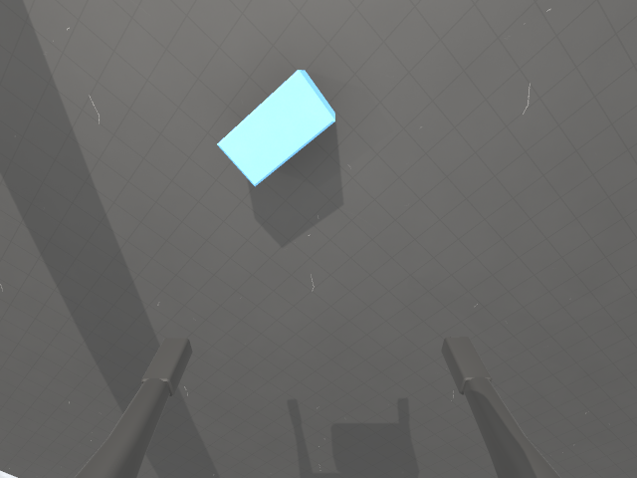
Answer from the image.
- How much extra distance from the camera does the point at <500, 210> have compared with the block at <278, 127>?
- 6.4 centimeters
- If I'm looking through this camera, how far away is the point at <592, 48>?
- 18.8 centimeters
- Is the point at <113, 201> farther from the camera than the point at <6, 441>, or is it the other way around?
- The point at <6, 441>
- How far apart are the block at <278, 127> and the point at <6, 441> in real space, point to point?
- 54.4 centimeters
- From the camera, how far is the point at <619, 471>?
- 38.1 centimeters
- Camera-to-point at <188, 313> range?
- 29.4 centimeters
